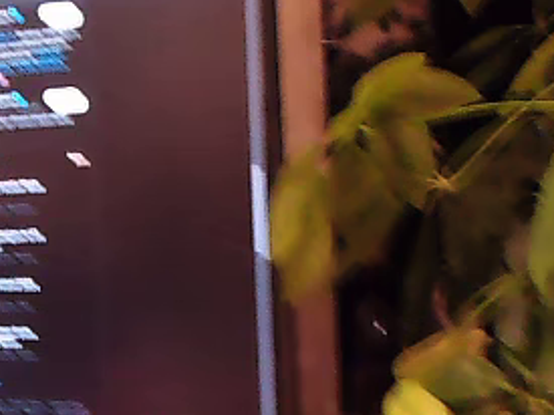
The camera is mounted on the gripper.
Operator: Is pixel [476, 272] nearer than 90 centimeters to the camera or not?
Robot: yes
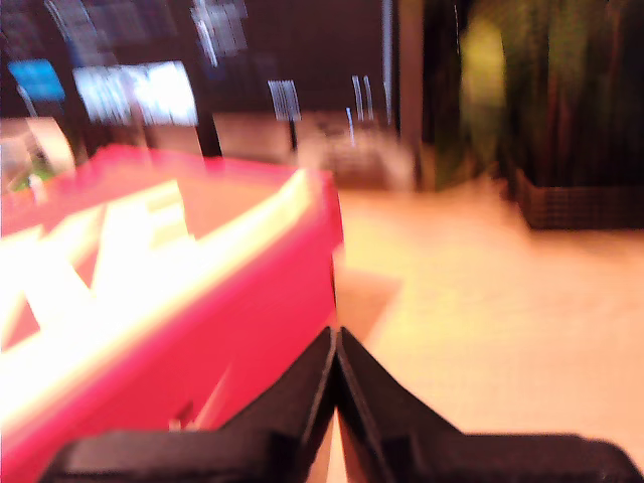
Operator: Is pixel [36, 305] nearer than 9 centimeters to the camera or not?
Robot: no
